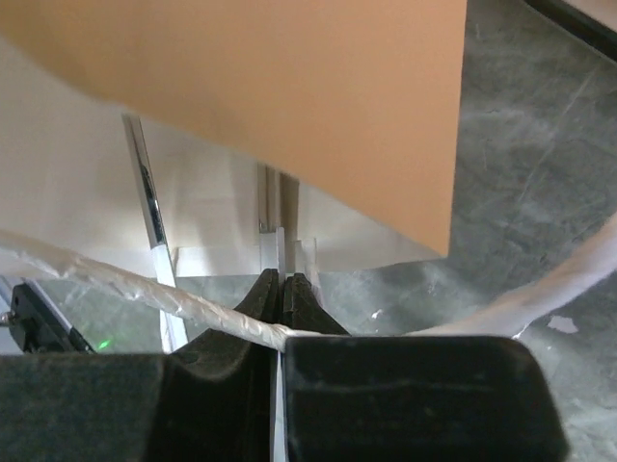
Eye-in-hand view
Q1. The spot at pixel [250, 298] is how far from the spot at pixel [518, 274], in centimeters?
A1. 10.7 centimeters

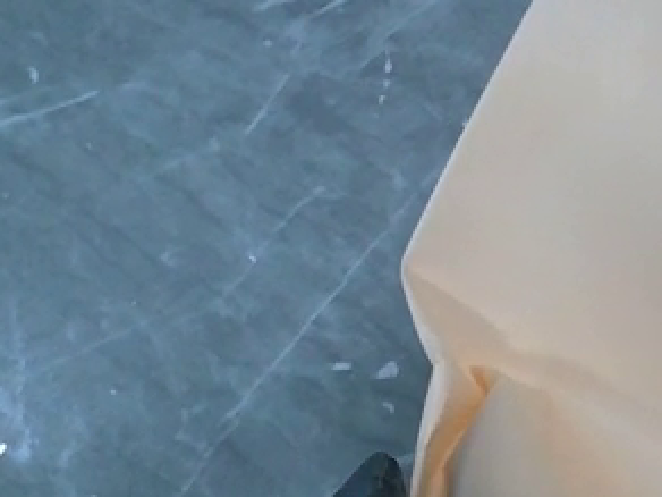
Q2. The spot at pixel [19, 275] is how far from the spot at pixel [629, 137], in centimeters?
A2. 17.4 centimeters

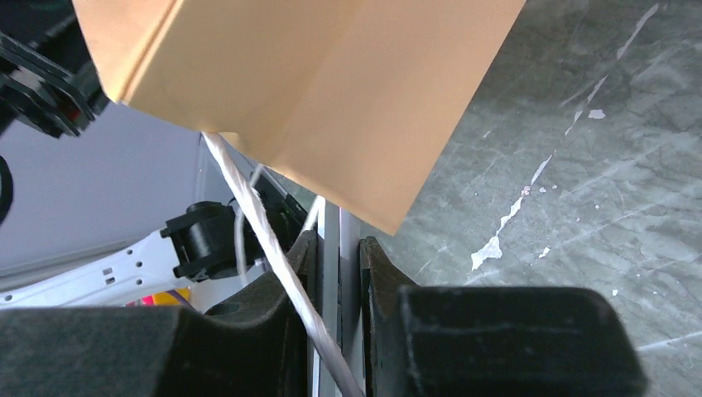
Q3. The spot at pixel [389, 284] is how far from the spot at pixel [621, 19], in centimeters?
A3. 23.0 centimeters

